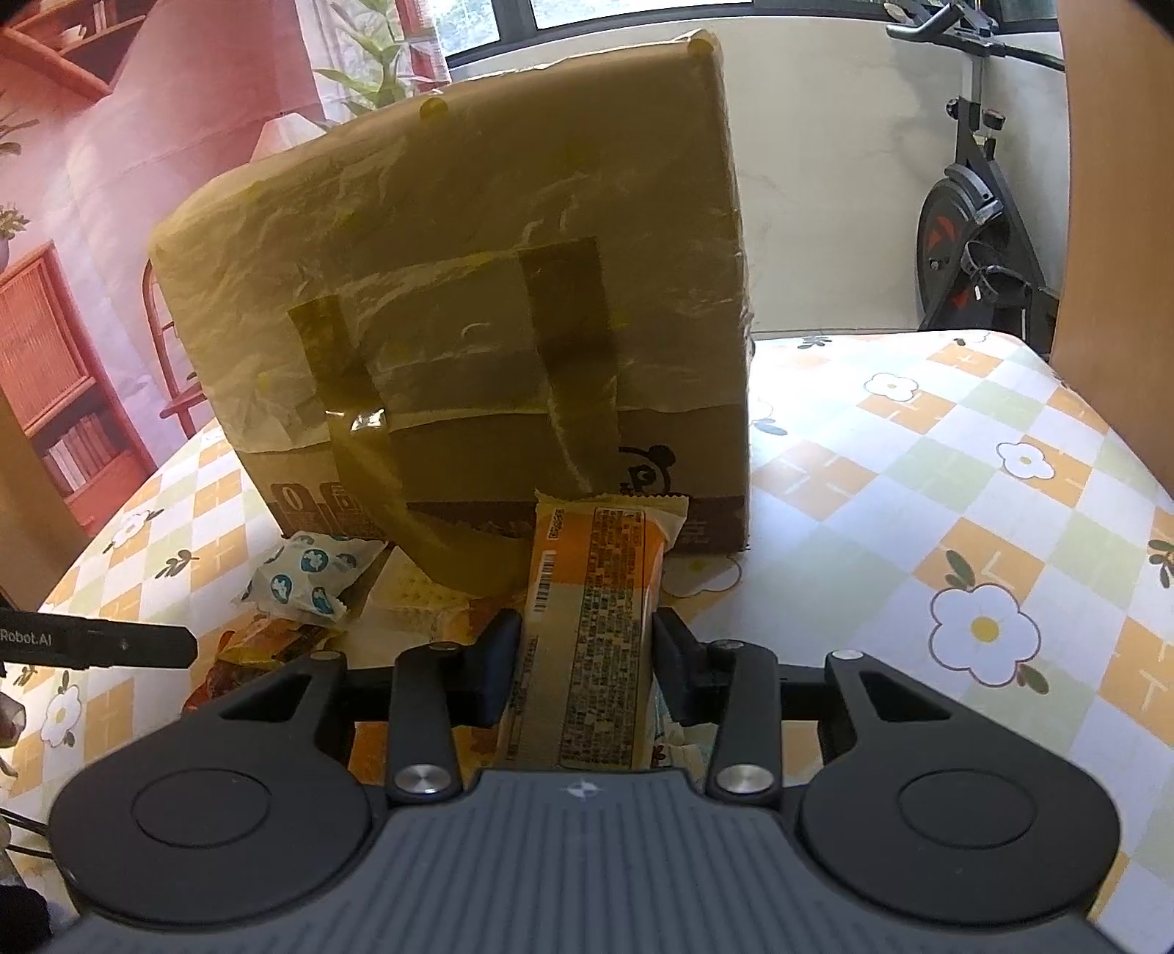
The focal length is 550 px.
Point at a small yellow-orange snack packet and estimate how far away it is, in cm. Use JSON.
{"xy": [580, 710], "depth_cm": 10.9}
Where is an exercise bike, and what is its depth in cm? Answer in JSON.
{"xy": [980, 276], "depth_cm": 62.5}
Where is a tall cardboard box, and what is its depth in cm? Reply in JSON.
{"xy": [417, 216], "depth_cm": 17.0}
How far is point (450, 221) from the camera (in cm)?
17.0
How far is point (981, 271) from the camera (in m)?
0.62
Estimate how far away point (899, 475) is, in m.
0.26
